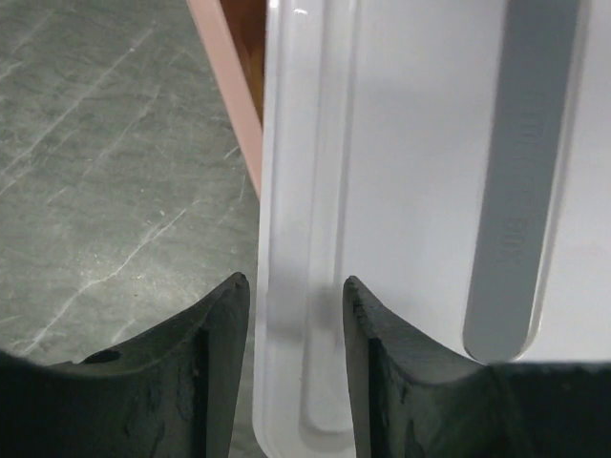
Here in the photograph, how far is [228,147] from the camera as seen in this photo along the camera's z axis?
0.31 meters

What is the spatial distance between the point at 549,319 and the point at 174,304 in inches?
10.35

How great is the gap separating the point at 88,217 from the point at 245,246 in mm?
120

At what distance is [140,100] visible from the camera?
11.87 inches

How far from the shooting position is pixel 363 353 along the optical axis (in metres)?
0.09

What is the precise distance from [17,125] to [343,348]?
0.923 ft

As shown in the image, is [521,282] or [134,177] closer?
[521,282]

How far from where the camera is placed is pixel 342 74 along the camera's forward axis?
157 mm

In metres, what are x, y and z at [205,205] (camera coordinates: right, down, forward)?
(-0.077, -0.018, 0.320)

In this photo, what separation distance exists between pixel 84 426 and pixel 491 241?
16.6cm

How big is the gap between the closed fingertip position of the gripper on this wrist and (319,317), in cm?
3.1

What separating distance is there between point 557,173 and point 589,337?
0.08 meters

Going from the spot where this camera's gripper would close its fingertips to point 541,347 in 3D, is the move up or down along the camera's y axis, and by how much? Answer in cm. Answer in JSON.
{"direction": "down", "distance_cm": 3.7}

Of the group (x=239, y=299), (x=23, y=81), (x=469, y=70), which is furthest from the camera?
(x=23, y=81)

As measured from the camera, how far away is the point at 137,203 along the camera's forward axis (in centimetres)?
31.5

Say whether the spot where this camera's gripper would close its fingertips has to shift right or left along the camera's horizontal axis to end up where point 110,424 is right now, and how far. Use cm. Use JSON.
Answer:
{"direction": "left", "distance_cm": 2.1}

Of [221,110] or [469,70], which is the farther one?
[221,110]

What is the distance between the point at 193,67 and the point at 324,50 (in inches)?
7.04

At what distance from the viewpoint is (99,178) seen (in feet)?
1.01

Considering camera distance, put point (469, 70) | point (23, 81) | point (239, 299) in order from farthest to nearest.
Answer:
point (23, 81)
point (469, 70)
point (239, 299)

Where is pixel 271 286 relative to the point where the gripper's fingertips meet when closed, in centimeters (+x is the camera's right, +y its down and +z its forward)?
(-1.0, 0.5, 1.8)

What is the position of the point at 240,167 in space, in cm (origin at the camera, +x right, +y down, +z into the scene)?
(-5.0, -4.7, 31.8)

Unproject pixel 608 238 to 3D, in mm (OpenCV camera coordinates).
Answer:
(135, 4, 179)

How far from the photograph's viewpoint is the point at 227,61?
0.17 metres

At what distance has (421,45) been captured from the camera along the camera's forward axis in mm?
159

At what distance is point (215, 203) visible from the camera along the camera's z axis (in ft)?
1.05

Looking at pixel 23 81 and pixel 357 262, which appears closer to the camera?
pixel 357 262
